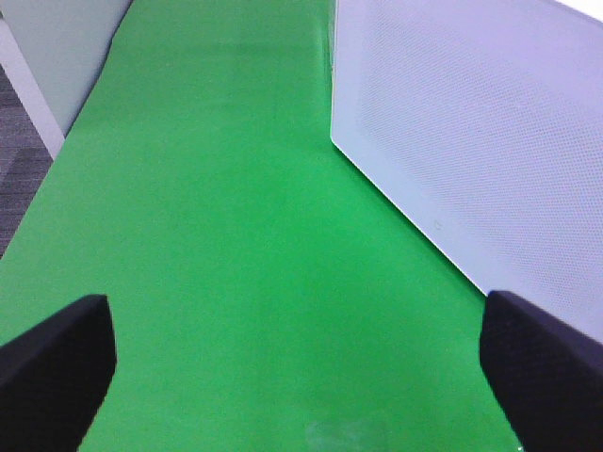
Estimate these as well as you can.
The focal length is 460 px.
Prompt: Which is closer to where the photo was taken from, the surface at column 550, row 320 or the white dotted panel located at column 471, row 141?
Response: The surface at column 550, row 320

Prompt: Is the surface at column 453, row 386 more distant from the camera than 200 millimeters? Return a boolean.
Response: True

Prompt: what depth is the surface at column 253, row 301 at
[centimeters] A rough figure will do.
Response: 42 centimeters

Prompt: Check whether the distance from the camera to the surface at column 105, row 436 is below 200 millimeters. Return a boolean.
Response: False

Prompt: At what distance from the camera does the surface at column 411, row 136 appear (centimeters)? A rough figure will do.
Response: 41 centimeters

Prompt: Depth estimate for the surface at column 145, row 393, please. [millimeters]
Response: 371 millimeters

